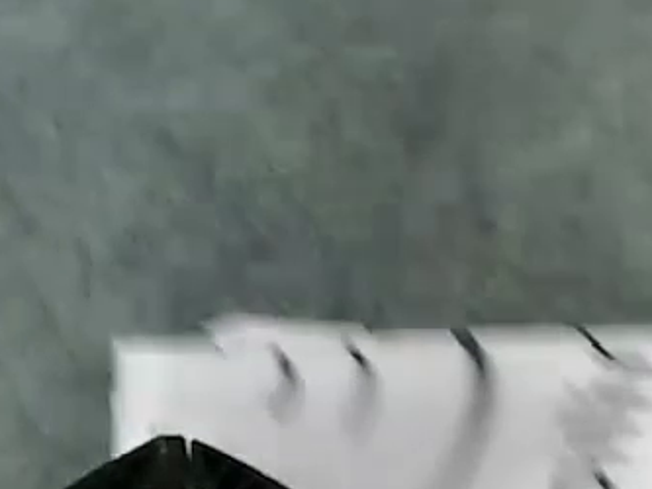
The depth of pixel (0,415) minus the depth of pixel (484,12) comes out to -46 millimeters.
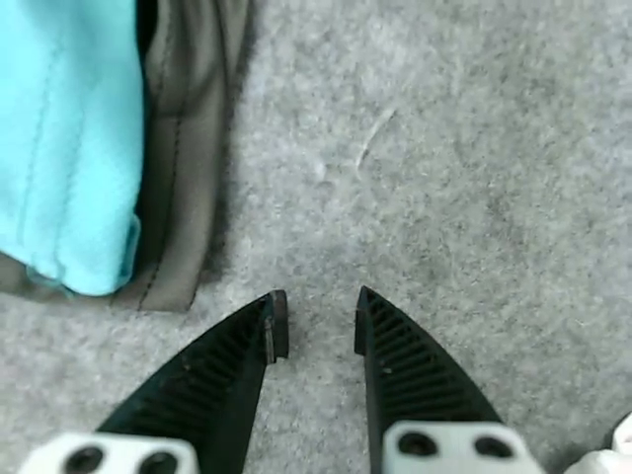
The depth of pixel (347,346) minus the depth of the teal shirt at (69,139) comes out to 55 millimeters.
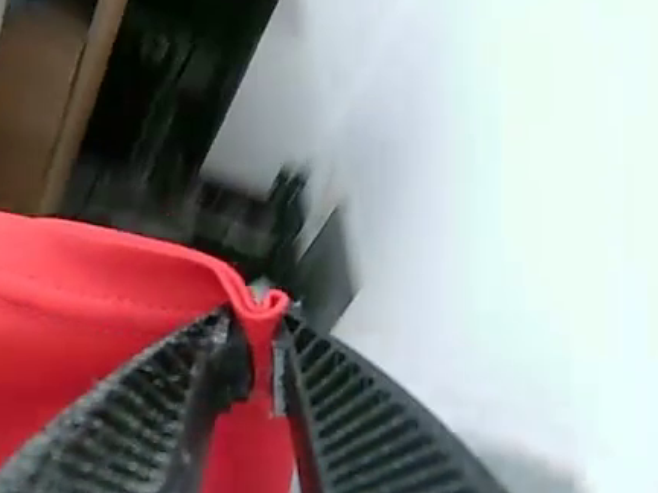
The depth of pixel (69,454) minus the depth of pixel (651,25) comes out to -404 millimeters.
